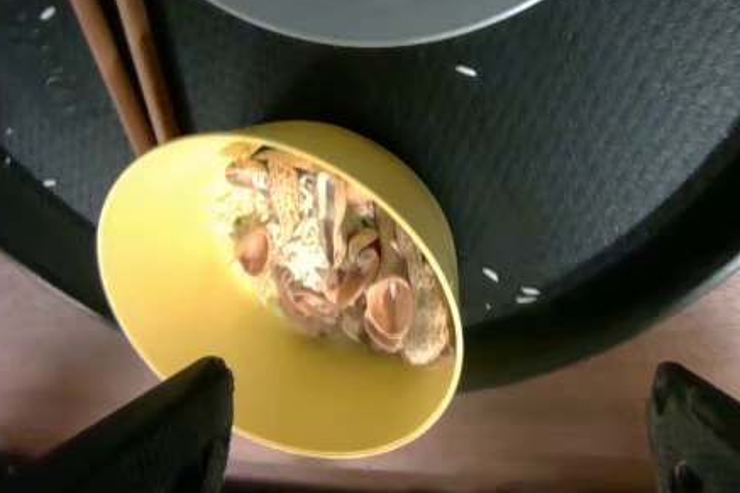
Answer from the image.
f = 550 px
<question>Does steering the gripper right carry it toward the black tray at pixel (676, 97)? Reply YES or NO.</question>
<answer>YES</answer>
<question>Would the fingertips stop short of the black tray at pixel (676, 97) with the gripper advancing 7 in? Reply YES or NO.</question>
<answer>NO</answer>
